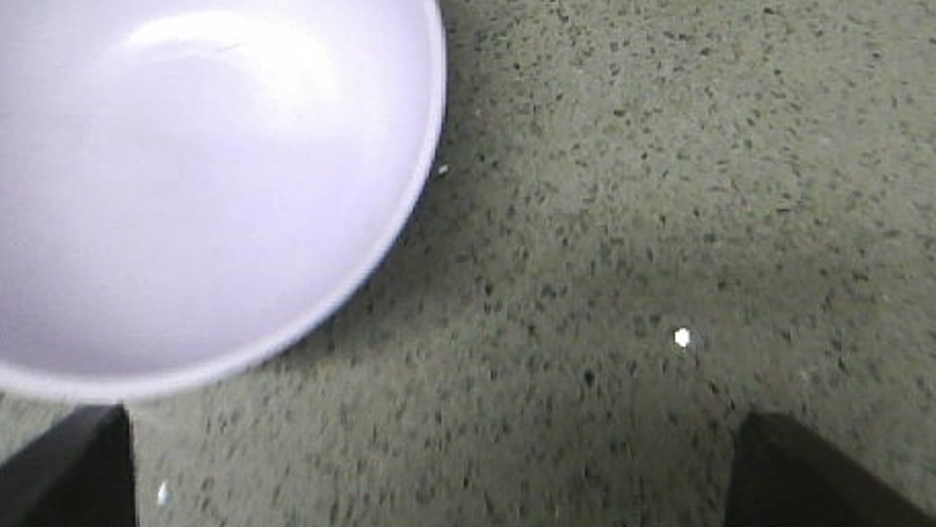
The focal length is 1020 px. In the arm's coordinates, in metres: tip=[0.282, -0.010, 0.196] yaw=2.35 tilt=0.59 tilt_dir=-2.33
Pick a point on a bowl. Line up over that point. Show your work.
Bowl: pixel (124, 78)
Spot straight below the gripper: (435, 470)
Offset right in the image: about -0.083 m
Offset up in the image: about 0.097 m
Image right, in the arm's axes = (cos(yaw), sin(yaw)) = (cos(2.35), sin(2.35)) = (-0.703, 0.711)
Image up, in the arm's axes = (-sin(yaw), cos(yaw)) = (-0.711, -0.703)
Move = offset right * image right + offset up * image up = -0.083 * (-0.703, 0.711) + 0.097 * (-0.711, -0.703) = (-0.011, -0.127) m
Target = tip + move = (0.282, -0.010) + (-0.011, -0.127) = (0.271, -0.137) m
Distance to move = sqrt((-0.011)^2 + (-0.127)^2) = 0.127 m
Lined up before moving (within 0.02 m)? 0.127 >= 0.02, so no
